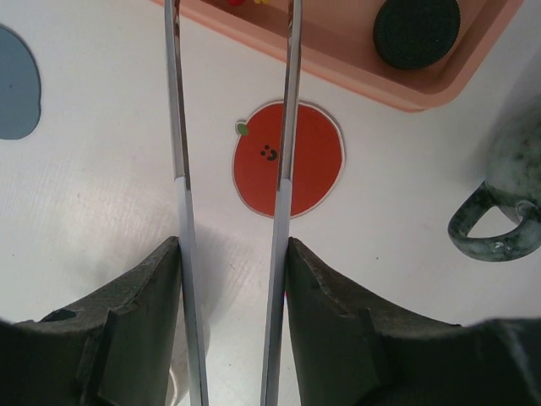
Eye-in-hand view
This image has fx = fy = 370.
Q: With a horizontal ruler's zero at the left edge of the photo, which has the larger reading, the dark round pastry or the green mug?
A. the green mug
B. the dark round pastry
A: A. the green mug
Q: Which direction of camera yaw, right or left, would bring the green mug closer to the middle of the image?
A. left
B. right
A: B. right
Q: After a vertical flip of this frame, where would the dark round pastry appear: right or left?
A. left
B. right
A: B. right
